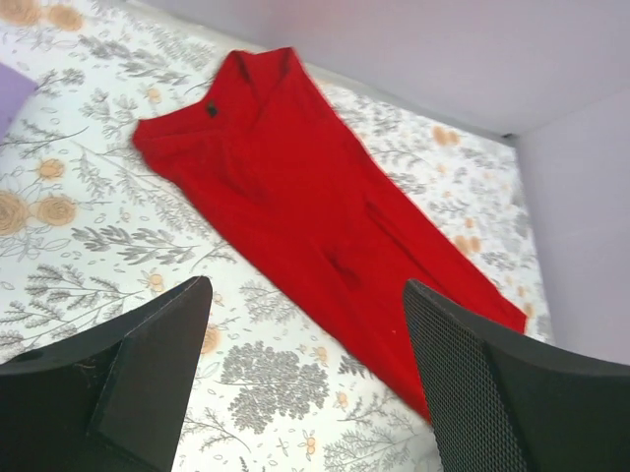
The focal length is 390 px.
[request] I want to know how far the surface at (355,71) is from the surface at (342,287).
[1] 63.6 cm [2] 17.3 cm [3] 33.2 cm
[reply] 3
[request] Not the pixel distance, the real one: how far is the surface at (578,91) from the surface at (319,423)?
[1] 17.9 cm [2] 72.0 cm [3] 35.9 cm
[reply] 2
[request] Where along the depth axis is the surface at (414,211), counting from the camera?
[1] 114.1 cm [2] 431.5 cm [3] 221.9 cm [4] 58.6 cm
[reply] 4
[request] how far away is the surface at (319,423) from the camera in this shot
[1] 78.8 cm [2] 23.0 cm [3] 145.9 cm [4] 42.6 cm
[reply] 4
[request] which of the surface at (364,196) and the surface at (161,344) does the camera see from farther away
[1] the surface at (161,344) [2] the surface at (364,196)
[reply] 2
